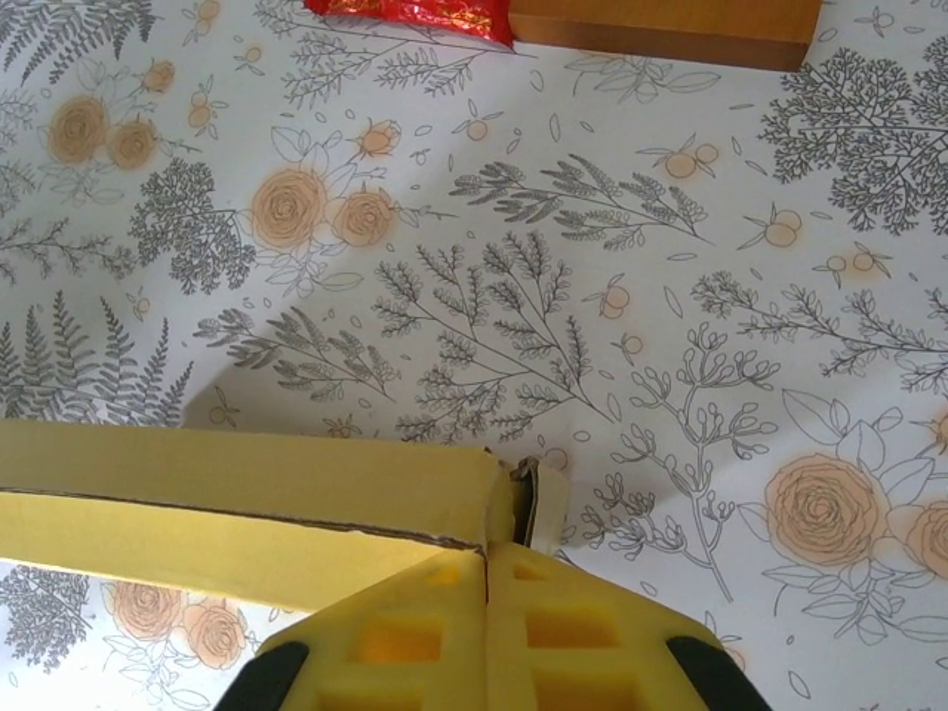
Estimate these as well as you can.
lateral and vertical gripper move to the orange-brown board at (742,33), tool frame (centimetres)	10.1 to the right; 9.1 up
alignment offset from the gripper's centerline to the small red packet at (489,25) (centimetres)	0.5 to the right; 9.6 up
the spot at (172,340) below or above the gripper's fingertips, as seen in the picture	above
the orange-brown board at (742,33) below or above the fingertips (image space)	above
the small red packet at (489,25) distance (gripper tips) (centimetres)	24.1
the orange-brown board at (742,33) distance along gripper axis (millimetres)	180
